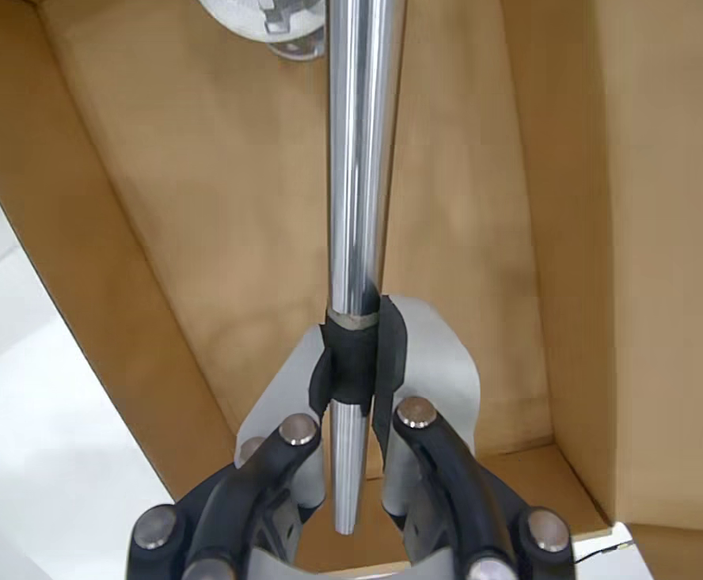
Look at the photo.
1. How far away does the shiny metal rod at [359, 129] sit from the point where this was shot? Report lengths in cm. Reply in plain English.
The shiny metal rod at [359, 129] has a depth from the camera of 8.3 centimetres.
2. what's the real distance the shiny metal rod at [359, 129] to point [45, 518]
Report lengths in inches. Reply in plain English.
As the crow flies, the shiny metal rod at [359, 129] to point [45, 518] is 15.7 inches.
